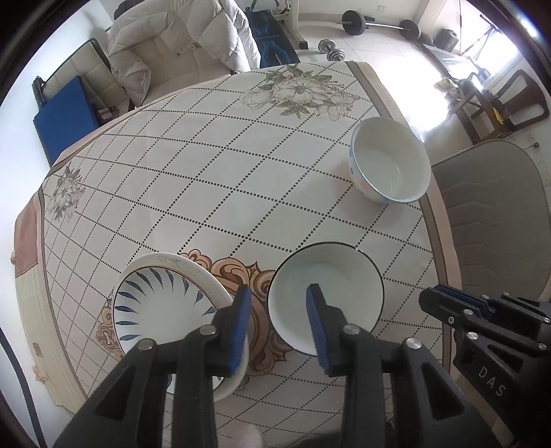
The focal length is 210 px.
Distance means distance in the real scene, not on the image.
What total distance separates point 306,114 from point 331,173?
0.106 m

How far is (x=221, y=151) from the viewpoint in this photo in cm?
28.2

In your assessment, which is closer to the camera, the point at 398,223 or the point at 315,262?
the point at 315,262

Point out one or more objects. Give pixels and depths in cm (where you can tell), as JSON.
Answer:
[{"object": "grey padded chair", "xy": [499, 220]}, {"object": "blue-patterned plate", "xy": [161, 310], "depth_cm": 23.6}, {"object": "round table", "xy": [206, 165], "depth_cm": 28.0}]

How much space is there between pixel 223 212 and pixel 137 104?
88.2 centimetres

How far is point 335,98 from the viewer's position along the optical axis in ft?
0.955

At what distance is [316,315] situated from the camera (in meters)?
0.095

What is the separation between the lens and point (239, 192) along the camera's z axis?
27.5 cm

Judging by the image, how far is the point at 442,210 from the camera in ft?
0.867

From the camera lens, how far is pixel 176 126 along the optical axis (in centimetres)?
29.0

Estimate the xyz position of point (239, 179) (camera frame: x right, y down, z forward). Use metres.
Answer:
(-0.051, -0.075, 0.277)

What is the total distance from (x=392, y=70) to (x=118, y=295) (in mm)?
2040

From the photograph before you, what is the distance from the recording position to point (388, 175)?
274 millimetres

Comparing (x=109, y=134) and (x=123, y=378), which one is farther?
(x=109, y=134)

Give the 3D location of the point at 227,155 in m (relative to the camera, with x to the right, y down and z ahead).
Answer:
(-0.070, -0.113, 0.281)

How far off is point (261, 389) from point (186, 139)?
395 mm

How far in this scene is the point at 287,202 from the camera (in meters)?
0.272

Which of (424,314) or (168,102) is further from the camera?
(168,102)
